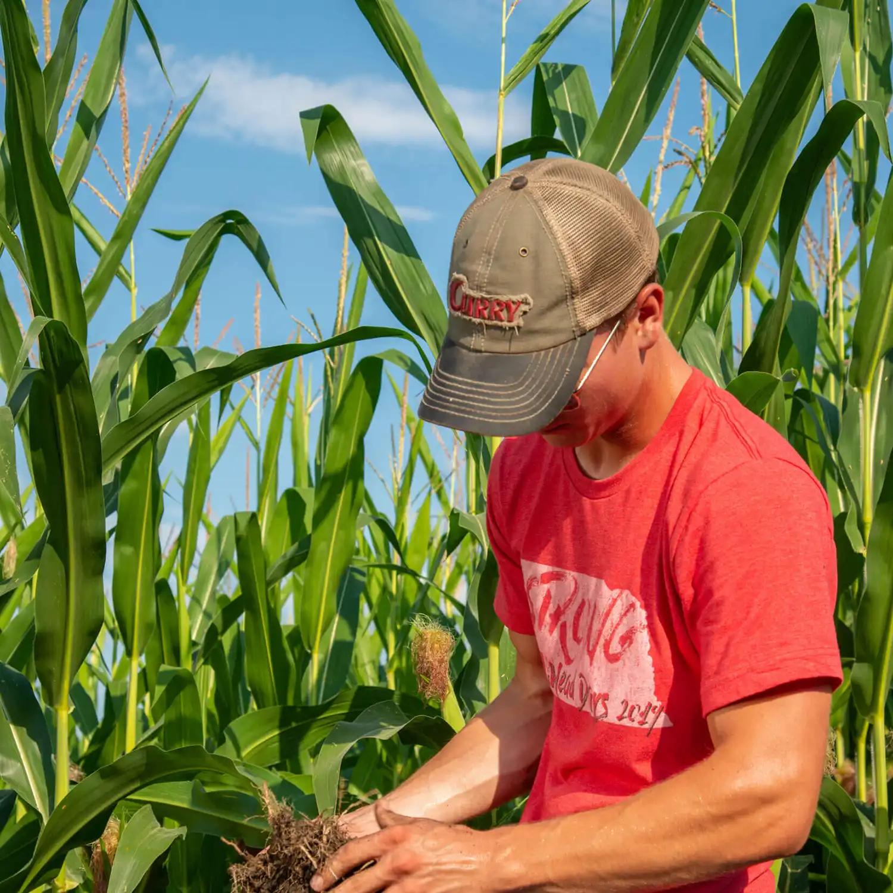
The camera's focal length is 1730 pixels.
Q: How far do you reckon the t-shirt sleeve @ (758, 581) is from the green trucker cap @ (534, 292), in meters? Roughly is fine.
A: 0.33
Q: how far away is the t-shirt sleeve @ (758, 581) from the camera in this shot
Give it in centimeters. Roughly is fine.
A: 151
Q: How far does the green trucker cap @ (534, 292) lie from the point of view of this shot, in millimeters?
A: 1579
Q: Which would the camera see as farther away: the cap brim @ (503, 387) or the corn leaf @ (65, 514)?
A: corn leaf
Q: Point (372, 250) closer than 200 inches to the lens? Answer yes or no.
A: yes
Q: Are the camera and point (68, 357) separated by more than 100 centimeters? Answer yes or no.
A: yes
